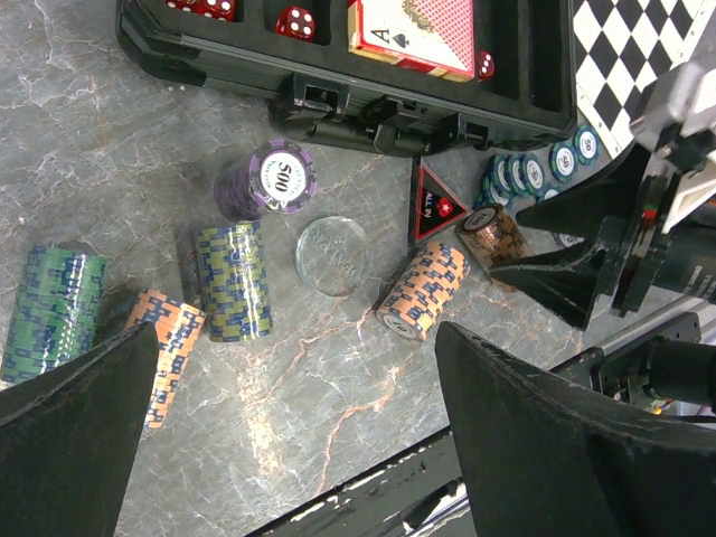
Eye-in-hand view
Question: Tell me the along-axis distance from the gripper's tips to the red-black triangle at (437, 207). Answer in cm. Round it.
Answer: 20 cm.

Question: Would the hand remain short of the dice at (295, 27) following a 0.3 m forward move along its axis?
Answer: No.

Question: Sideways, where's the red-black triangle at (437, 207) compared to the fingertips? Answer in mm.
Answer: Right 111 mm.

